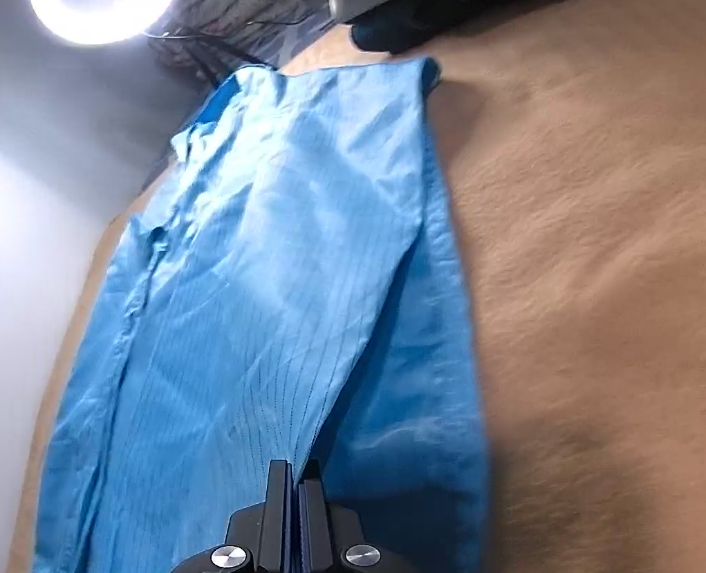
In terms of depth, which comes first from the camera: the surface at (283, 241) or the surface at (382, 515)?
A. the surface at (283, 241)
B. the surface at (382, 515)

B. the surface at (382, 515)

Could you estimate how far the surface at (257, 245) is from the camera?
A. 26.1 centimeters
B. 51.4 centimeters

A. 26.1 centimeters

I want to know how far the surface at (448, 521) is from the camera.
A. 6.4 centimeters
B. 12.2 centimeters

B. 12.2 centimeters

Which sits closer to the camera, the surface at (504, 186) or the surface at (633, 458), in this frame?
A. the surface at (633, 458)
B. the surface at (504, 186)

A. the surface at (633, 458)

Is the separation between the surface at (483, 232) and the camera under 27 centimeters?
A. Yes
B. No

A. Yes

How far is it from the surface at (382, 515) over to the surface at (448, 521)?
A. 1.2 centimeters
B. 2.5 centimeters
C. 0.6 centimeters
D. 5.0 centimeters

B. 2.5 centimeters

